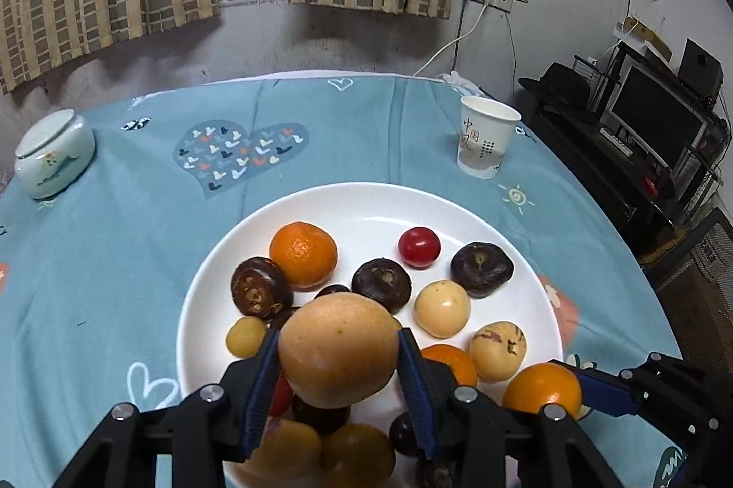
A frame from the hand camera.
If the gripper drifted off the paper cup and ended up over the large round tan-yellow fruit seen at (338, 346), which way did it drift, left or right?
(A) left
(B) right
(A) left
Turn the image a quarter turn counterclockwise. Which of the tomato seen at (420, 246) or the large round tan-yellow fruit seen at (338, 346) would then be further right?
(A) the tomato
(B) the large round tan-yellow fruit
(B) the large round tan-yellow fruit
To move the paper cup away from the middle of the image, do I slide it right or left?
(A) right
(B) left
(A) right
